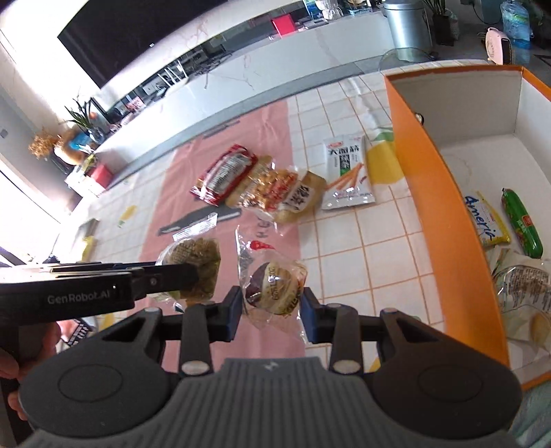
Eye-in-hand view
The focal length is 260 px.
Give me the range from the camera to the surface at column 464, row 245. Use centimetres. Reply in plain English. Along the camera's viewing axis, the surface at column 464, row 245 is 12.1 cm out.
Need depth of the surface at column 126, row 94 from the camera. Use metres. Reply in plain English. The distance from the camera to the surface at column 126, row 94 is 1.660 m.
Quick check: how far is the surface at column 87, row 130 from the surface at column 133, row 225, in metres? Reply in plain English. The distance of the surface at column 87, row 130 from the surface at column 133, row 225 is about 2.028 m.
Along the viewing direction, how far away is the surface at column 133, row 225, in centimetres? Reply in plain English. In camera coordinates, the surface at column 133, row 225 has a depth of 48.9 cm.
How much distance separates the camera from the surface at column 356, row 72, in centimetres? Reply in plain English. From where the picture was taken, the surface at column 356, row 72 is about 125.6 cm away.
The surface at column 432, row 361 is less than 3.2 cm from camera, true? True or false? False.
